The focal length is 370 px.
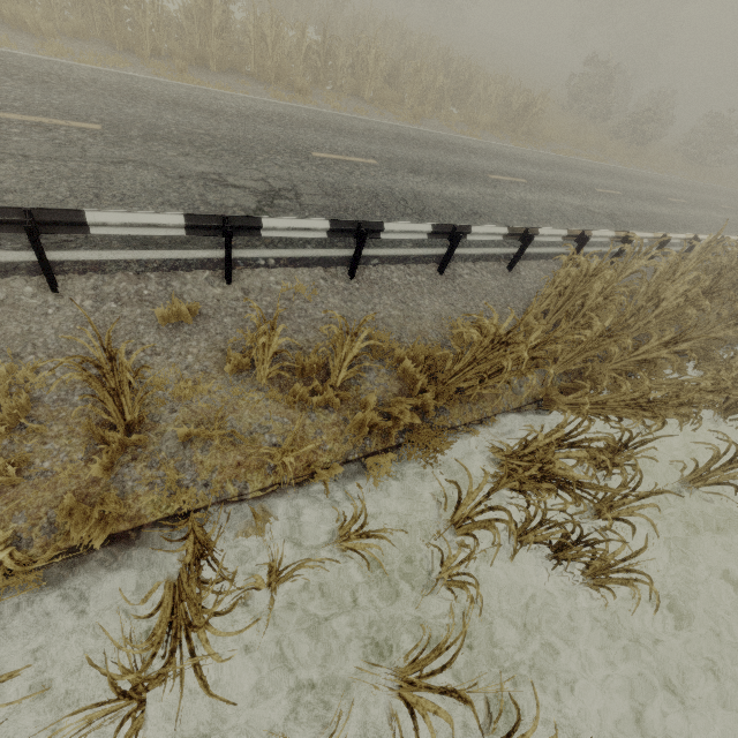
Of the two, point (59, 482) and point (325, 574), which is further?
point (325, 574)

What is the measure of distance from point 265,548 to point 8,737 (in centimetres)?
216

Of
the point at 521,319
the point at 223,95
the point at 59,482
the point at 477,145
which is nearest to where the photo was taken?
the point at 59,482

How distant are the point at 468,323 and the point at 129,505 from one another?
4.87 m

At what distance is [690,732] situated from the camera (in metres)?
4.12

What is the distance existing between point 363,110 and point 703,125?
97.3ft

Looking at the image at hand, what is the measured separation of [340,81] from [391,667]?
57.4 ft

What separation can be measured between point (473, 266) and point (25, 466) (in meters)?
7.66

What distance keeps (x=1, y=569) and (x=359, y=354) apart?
347 cm

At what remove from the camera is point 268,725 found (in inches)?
126

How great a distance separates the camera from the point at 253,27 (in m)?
11.1

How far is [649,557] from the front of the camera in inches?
215

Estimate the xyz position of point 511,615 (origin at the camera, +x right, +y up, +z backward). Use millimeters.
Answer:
(1690, -2922, -4379)

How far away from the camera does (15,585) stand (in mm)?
2699

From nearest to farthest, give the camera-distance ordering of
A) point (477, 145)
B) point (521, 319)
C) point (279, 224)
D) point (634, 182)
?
1. point (521, 319)
2. point (279, 224)
3. point (477, 145)
4. point (634, 182)

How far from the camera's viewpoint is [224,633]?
2621 mm

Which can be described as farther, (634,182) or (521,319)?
(634,182)

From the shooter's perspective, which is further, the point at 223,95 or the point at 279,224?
the point at 223,95

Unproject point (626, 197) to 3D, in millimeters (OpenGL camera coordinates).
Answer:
(10384, 6899, -14867)

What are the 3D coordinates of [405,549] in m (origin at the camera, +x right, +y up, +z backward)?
(0.44, -2.21, -4.52)

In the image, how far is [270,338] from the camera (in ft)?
12.7

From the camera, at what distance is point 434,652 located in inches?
113
